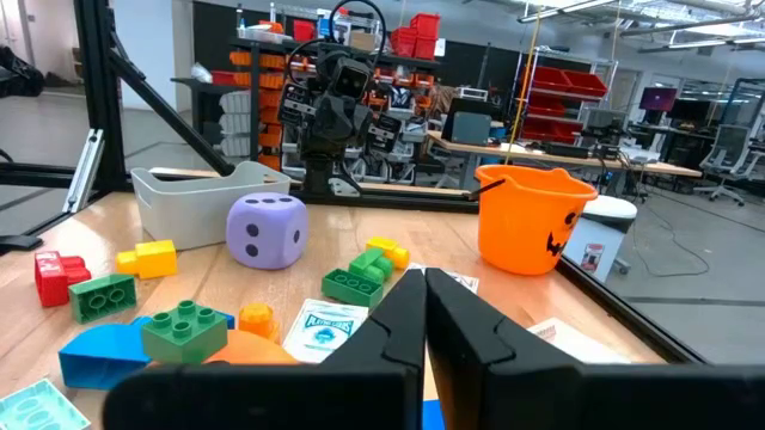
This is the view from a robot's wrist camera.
1. Printing this photo line by line beginning at the top, would the green block at 184,335 start printing earlier than the purple dotted die at 267,222?
no
2. To put the purple dotted die at 267,222 at the image centre by sliding the object itself, should it move right or left?
right
3. If the camera faces along -z, as in OpenGL, which would have the smaller z coordinate, the orange dotted die at 256,314 or the purple dotted die at 267,222?
the purple dotted die
4. If the two were slid sideways, each keeping its distance from the camera, until they overlapped in the picture, which of the orange dotted die at 256,314 or the green block at 184,335 would be partly hidden?
the orange dotted die
